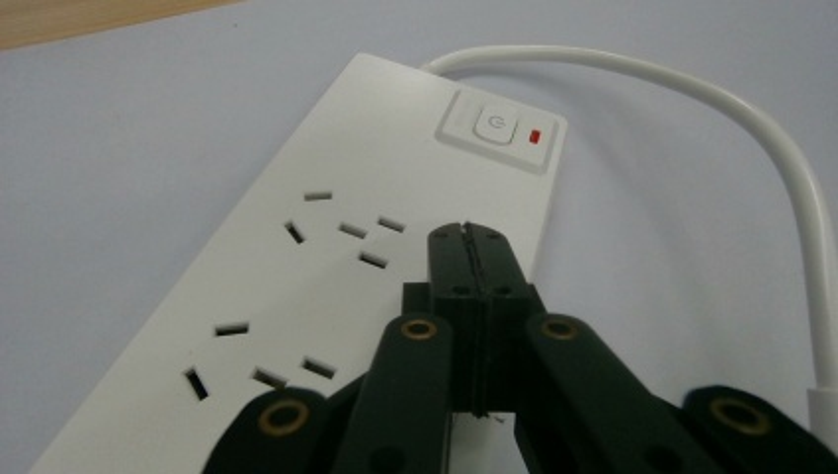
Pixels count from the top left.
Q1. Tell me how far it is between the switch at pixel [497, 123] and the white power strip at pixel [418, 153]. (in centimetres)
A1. 3.0 centimeters

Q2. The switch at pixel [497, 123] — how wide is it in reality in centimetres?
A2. 1.3 centimeters

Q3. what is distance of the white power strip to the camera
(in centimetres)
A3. 13.8 centimeters

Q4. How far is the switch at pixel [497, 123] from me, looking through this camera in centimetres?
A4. 14.5 centimeters

